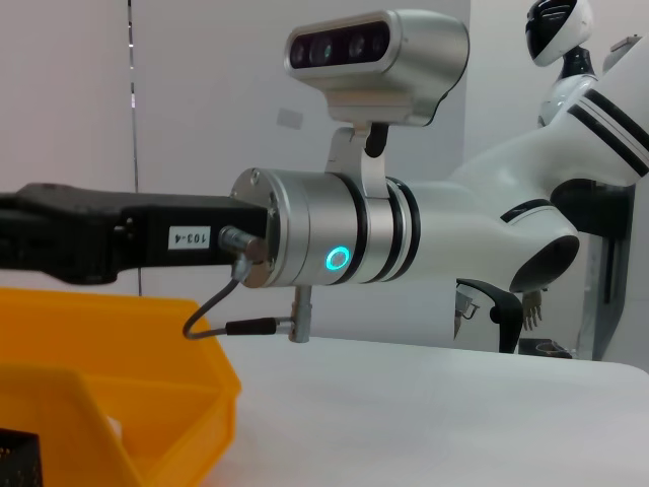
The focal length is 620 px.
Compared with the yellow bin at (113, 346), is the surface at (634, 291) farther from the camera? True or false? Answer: true
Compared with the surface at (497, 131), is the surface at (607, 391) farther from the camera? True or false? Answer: false
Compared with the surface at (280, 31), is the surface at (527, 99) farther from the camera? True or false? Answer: true
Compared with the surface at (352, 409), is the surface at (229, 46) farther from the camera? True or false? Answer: true
